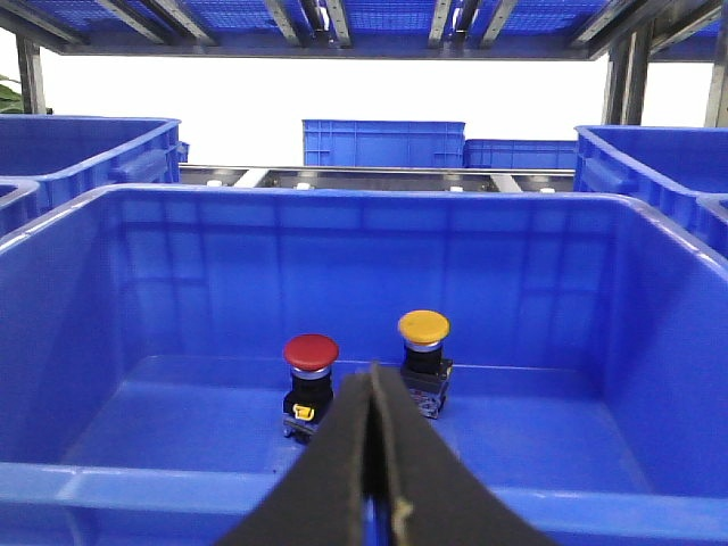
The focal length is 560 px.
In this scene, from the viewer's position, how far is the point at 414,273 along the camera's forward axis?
0.469 m

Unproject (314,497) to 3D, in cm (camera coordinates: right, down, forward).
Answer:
(-0.6, 3.0, 7.1)

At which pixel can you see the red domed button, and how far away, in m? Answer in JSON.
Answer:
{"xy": [309, 352], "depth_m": 0.394}

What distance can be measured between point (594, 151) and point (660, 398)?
0.384 m

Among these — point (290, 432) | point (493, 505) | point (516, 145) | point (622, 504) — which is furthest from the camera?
point (516, 145)

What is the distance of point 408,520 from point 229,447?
377 mm

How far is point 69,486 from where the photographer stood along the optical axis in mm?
170

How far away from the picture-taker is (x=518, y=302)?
47.5cm

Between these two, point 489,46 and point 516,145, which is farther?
point 489,46

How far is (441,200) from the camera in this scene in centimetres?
44.5

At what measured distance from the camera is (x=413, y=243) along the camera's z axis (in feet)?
1.506

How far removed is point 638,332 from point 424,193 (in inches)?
7.35

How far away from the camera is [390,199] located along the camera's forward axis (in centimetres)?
44.6

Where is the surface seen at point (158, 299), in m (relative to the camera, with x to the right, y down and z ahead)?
(-0.177, 0.035, 0.493)

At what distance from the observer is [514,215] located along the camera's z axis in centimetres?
44.7

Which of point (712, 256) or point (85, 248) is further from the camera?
point (85, 248)

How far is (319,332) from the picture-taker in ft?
1.631

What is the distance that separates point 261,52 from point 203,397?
1.853 m

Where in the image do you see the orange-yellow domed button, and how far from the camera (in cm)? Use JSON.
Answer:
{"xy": [423, 328], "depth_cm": 41.6}
